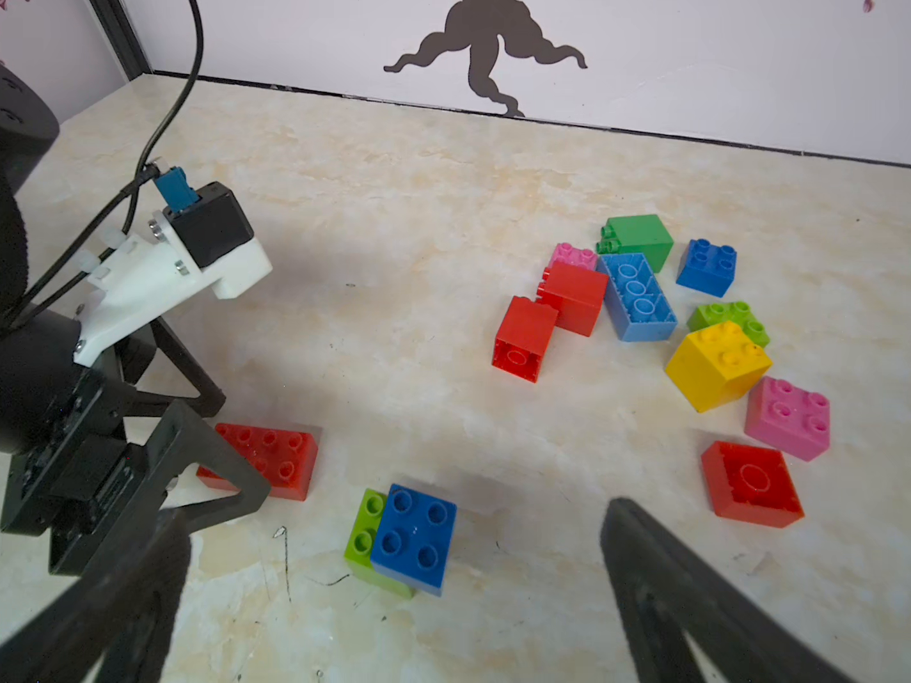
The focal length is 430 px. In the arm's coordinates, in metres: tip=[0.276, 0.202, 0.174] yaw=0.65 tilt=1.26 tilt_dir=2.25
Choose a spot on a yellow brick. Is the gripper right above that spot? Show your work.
Yellow brick: pixel (716, 367)
Going straight down, the gripper lands at: (432, 654)
Error right in the picture ≈ 0.175 m
Error up in the picture ≈ 0.117 m
Picture right, in the arm's axes = (cos(yaw), sin(yaw)) = (cos(0.65), sin(0.65)) = (0.796, 0.605)
Picture up, in the arm's axes = (-sin(yaw), cos(yaw)) = (-0.605, 0.796)
Move = error right × picture right + error up × picture up = 0.175 × (0.796, 0.605) + 0.117 × (-0.605, 0.796) = (0.069, 0.199) m
Target = tip + move = (0.276, 0.202) + (0.069, 0.199) = (0.345, 0.401) m
Distance to move = √(0.069² + 0.199²) = 0.211 m
Lined up (within 0.02 m)? 0.211 ≥ 0.02, so no
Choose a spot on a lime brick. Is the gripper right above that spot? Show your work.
Lime brick: pixel (725, 311)
Going straight down, the gripper lands at: (432, 654)
Error right in the picture ≈ 0.211 m
Error up in the picture ≈ 0.166 m
Picture right, in the arm's axes = (cos(yaw), sin(yaw)) = (cos(0.65), sin(0.65)) = (0.796, 0.605)
Picture up, in the arm's axes = (-sin(yaw), cos(yaw)) = (-0.605, 0.796)
Move = error right × picture right + error up × picture up = 0.211 × (0.796, 0.605) + 0.166 × (-0.605, 0.796) = (0.068, 0.260) m
Target = tip + move = (0.276, 0.202) + (0.068, 0.260) = (0.344, 0.462) m
Distance to move = √(0.068² + 0.260²) = 0.269 m
Lined up (within 0.02 m)? 0.269 ≥ 0.02, so no
